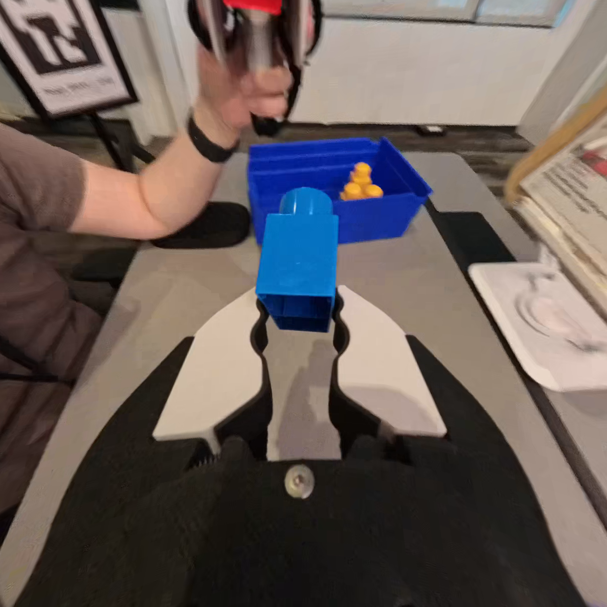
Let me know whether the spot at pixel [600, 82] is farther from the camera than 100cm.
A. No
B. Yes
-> B. Yes
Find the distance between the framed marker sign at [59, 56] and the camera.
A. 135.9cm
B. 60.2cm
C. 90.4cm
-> B. 60.2cm
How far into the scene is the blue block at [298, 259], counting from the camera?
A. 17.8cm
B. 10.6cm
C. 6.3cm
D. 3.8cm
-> B. 10.6cm
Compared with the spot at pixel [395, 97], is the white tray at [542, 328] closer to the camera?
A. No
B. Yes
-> B. Yes
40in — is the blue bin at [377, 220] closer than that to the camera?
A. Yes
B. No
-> A. Yes
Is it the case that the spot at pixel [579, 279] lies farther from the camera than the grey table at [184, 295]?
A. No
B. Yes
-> A. No
